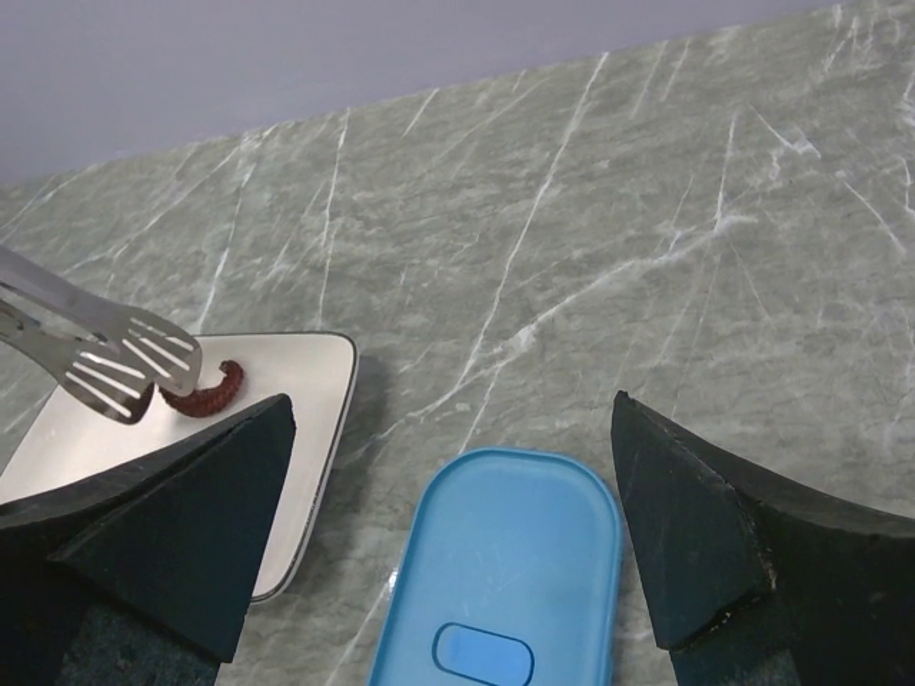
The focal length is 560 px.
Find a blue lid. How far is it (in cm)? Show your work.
Location: (503, 600)
Endpoints: (401, 567), (619, 567)
Size in the image = 619 - 401 = 218 px
Actual size: about 10.5 cm
Depth = focal length * actual size / size in the image = 560 * 10.5 / 218 = 27.0 cm
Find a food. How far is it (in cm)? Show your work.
Location: (208, 400)
Endpoints: (172, 408), (244, 376)
Size in the image = sqrt((244 - 172)^2 + (408 - 376)^2) = 79 px
Actual size: about 5.1 cm
Depth = focal length * actual size / size in the image = 560 * 5.1 / 79 = 36.2 cm
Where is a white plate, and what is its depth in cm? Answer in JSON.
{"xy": [72, 443], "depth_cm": 39.1}
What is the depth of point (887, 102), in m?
0.338
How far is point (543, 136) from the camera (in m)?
0.422
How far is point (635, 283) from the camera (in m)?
0.328
